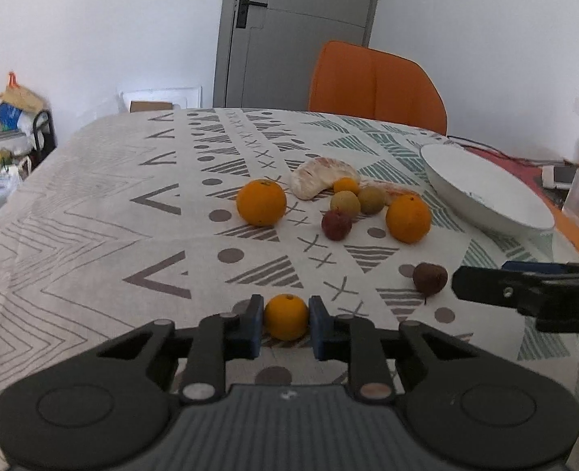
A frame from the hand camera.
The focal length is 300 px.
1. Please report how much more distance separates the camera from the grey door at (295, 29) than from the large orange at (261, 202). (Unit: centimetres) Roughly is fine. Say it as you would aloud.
one hundred seventeen centimetres
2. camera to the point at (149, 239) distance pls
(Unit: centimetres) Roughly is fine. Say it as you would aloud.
twenty centimetres
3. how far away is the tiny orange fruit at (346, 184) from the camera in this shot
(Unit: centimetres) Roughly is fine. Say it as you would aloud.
twenty-eight centimetres
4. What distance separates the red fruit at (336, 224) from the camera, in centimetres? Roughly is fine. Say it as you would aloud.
twenty-three centimetres
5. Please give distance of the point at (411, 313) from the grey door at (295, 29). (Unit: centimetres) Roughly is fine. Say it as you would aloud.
one hundred seventy centimetres
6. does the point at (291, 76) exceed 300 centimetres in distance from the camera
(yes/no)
no
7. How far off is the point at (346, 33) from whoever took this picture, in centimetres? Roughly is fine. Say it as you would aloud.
one hundred forty-seven centimetres
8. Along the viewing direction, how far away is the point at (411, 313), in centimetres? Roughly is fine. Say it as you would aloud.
eighteen centimetres
